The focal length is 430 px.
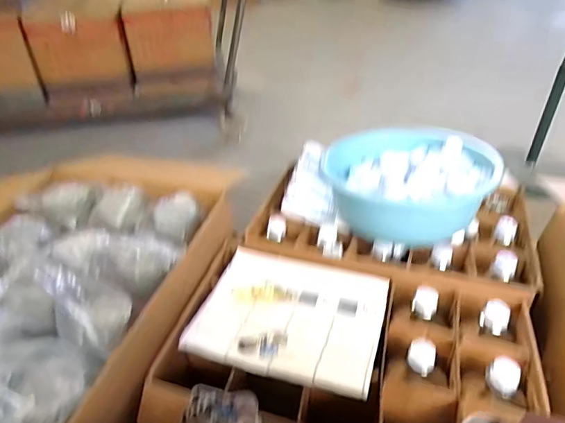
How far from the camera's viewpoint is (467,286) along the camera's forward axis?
86.1cm

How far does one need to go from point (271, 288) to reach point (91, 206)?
0.462m

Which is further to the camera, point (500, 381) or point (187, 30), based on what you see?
point (187, 30)

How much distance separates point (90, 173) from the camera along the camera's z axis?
1.126 meters

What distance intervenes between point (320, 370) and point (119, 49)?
169.9cm

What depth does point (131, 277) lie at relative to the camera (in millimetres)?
783

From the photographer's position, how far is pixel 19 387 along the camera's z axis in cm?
56.5

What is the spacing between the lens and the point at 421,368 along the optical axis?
0.701 meters

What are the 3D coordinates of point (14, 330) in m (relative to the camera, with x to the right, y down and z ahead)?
(-0.404, 0.179, 0.655)

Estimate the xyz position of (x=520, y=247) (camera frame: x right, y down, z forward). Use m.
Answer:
(0.522, 0.078, 0.952)

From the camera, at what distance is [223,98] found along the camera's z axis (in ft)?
6.457

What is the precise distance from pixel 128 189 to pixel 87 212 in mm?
101

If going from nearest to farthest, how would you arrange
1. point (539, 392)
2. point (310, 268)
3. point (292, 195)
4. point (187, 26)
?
point (539, 392)
point (310, 268)
point (292, 195)
point (187, 26)

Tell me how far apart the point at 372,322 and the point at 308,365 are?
0.140 m

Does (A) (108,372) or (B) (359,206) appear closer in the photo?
(A) (108,372)

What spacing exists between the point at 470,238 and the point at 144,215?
703 millimetres

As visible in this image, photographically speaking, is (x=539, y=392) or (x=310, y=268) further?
(x=310, y=268)

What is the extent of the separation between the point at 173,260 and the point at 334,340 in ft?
1.051

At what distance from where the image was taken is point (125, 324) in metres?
0.706

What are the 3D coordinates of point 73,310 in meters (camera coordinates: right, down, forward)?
(-0.331, 0.157, 0.688)

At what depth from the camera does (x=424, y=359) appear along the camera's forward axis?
700mm

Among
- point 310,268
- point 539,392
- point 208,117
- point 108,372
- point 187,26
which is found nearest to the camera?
point 108,372

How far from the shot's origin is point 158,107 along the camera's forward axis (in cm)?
194.8
